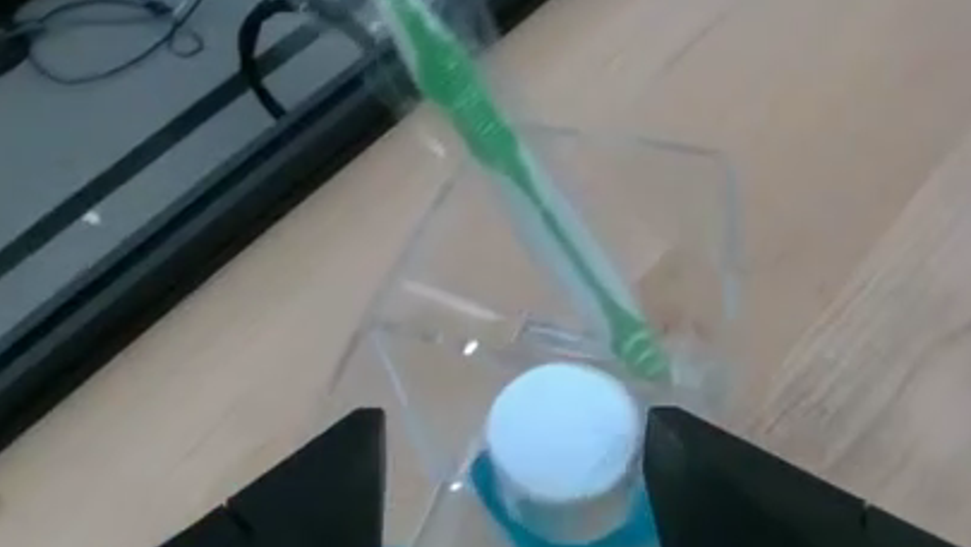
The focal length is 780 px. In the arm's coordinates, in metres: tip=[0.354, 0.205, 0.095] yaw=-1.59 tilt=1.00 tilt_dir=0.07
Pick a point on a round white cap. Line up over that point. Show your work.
Round white cap: at (567, 488)
Where the gripper would land: (513, 441)
Error right in the image: about 0.007 m
Error up in the image: about -0.007 m
Image right, in the arm's axes = (cos(yaw), sin(yaw)) = (cos(-1.59), sin(-1.59)) = (-0.019, -1.000)
Image up, in the arm's axes = (-sin(yaw), cos(yaw)) = (1.000, -0.019)
Move = error right * image right + error up * image up = 0.007 * (-0.019, -1.000) + (-0.007) * (1.000, -0.019) = (-0.007, -0.007) m
New position = tip + move = (0.354, 0.205) + (-0.007, -0.007) = (0.347, 0.198) m
Length of the move = sqrt((-0.007)^2 + (-0.007)^2) = 0.010 m
Lined up to begin with (within 0.02 m)? 0.010 < 0.02, so yes
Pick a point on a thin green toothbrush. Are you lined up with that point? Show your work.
Thin green toothbrush: at (495, 128)
Where the gripper would land: (513, 441)
Error right in the image: about 0.000 m
Error up in the image: about 0.069 m
Image right, in the arm's axes = (cos(yaw), sin(yaw)) = (cos(-1.59), sin(-1.59)) = (-0.019, -1.000)
Image up, in the arm's axes = (-sin(yaw), cos(yaw)) = (1.000, -0.019)
Move = error right * image right + error up * image up = 0.000 * (-0.019, -1.000) + 0.069 * (1.000, -0.019) = (0.069, -0.001) m
New position = tip + move = (0.354, 0.205) + (0.069, -0.001) = (0.423, 0.204) m
Length of the move = sqrt(0.069^2 + (-0.001)^2) = 0.069 m
Lined up (within 0.02 m)? 0.069 >= 0.02, so no
